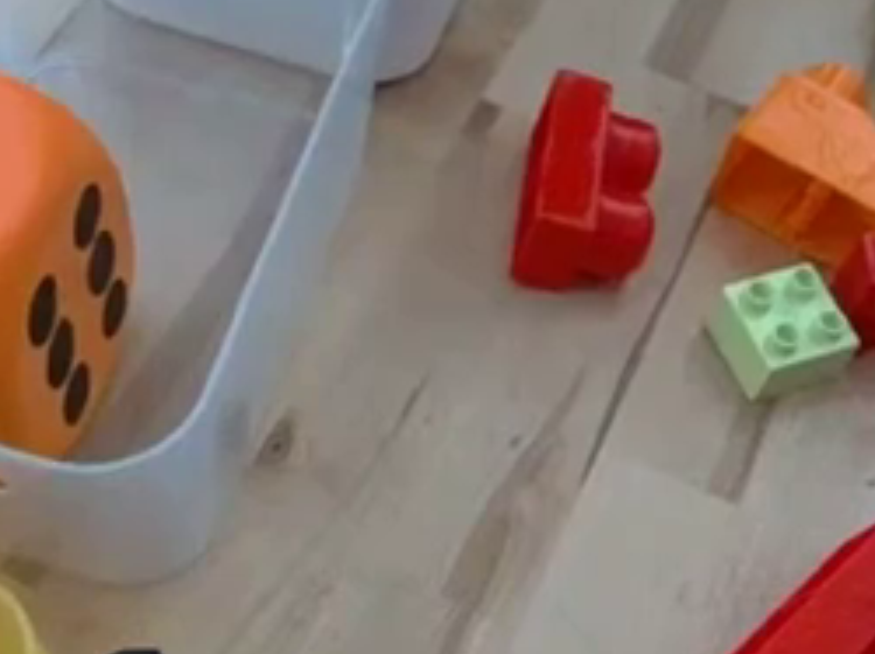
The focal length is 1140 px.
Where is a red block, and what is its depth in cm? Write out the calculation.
Position in the image: (596, 148)
Edge pixels: (577, 287), (606, 82)
Apparent size = √((606 − 577)² + (287 − 82)²) = 207 px
True size ≈ 6.7 cm
Depth = focal length × true size ÷ apparent size = 1140 × 6.7 ÷ 207 = 36.9 cm
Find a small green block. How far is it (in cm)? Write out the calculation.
Position in the image: (785, 337)
Edge pixels: (726, 357), (835, 302)
Apparent size = √((835 − 726)² + (357 − 302)²) = 122 px
True size ≈ 3.6 cm
Depth = focal length × true size ÷ apparent size = 1140 × 3.6 ÷ 122 = 33.6 cm
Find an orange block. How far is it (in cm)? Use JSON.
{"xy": [824, 183], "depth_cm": 35.1}
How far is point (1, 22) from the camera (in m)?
0.39
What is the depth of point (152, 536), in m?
0.28
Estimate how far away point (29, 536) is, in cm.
28.7
